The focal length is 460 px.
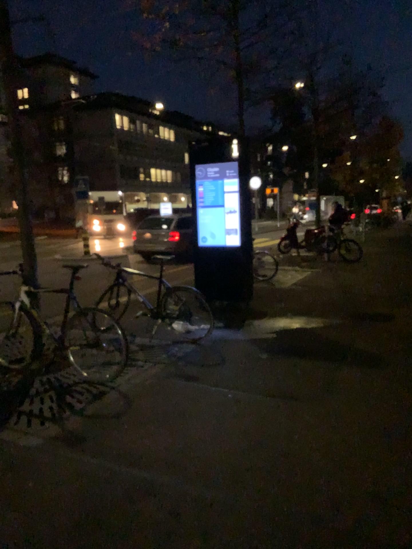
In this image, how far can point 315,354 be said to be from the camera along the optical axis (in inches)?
184

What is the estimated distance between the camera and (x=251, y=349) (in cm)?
485

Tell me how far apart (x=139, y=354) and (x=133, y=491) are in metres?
2.38

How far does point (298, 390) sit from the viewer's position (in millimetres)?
3775

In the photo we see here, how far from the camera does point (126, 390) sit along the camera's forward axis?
151 inches

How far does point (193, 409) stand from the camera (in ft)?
11.3

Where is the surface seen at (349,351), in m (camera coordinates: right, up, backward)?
(1.49, -0.86, -4.73)

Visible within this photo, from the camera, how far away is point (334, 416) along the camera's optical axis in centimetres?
330

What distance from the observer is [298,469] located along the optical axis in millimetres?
2637

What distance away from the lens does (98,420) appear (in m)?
3.28

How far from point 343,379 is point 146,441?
1890mm

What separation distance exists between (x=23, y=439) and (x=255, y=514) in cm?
162

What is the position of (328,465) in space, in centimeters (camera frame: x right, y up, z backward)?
(72, -115, -268)

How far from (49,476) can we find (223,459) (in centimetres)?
100

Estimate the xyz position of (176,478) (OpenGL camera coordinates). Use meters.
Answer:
(-0.16, -1.17, -2.57)

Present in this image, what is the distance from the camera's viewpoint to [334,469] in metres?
2.63
